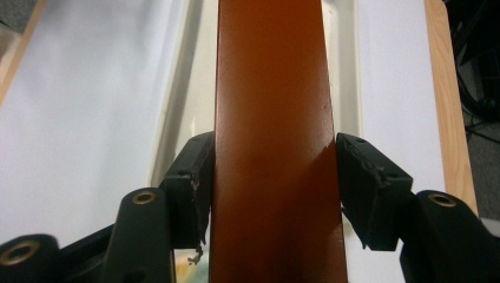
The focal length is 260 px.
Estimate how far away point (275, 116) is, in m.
0.088
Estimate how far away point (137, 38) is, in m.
0.278
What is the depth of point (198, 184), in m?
0.070
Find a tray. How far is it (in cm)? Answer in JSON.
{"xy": [347, 71], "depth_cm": 31.0}
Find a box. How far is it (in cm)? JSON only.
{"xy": [274, 142], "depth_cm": 8.6}
